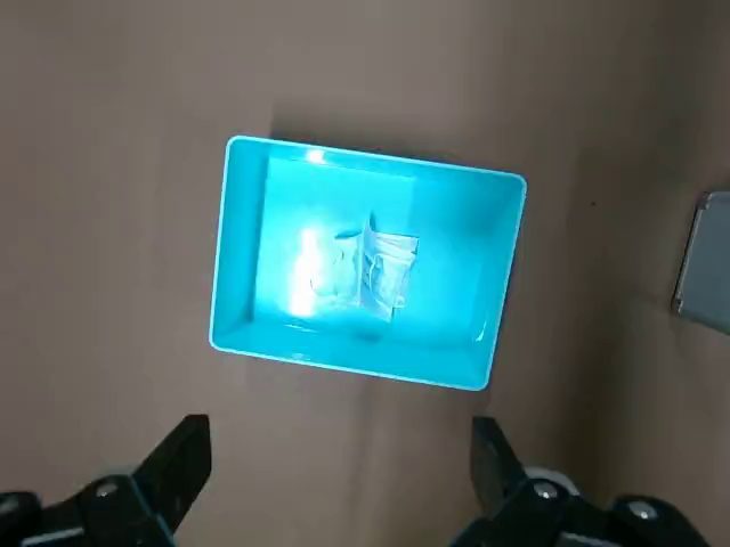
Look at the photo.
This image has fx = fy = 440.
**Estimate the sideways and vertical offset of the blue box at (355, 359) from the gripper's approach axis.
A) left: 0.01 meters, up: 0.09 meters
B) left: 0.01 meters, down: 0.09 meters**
B

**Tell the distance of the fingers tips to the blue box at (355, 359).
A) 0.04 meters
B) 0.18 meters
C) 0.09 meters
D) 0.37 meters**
D

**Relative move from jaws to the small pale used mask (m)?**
right: 0.01 meters, up: 0.01 meters, forward: 0.43 meters

